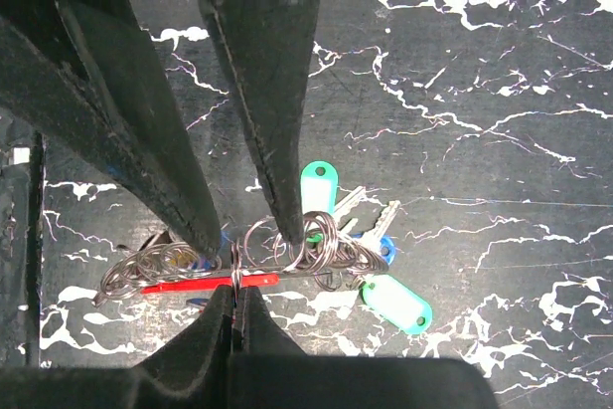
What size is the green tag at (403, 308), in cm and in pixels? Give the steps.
Actual size: about 4.7 cm
Endpoints: (367, 282), (428, 327)
Size in the image = sqrt((428 - 367)^2 + (327 - 282)^2) = 76 px
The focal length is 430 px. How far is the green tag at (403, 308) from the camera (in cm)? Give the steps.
Depth = focal length * actual size / size in the image = 430 * 4.7 / 76 = 26.6 cm
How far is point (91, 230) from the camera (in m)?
0.262
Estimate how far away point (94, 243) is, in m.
0.262
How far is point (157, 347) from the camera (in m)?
0.263
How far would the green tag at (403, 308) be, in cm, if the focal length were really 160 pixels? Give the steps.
Depth = focal length * actual size / size in the image = 160 * 4.7 / 76 = 9.9 cm
